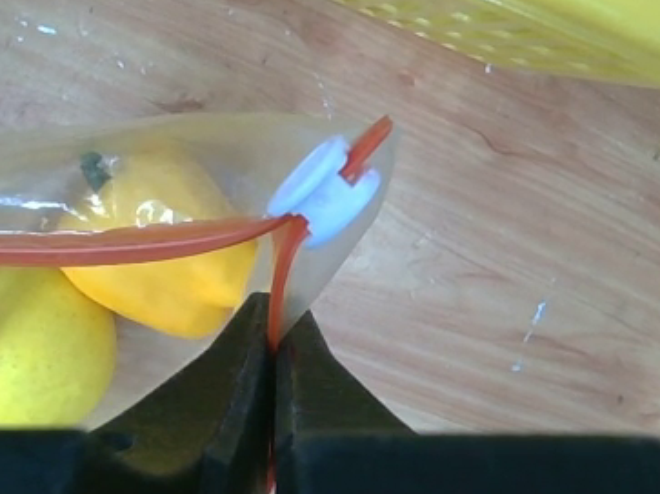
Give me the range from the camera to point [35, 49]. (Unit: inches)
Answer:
13.0 inches.
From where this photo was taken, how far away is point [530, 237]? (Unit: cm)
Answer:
37.9 centimetres.
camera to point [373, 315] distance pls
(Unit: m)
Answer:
0.375 metres.
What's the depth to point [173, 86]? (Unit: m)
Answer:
0.342 metres.
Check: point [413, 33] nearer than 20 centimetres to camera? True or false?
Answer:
False.
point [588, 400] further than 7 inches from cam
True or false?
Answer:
True.
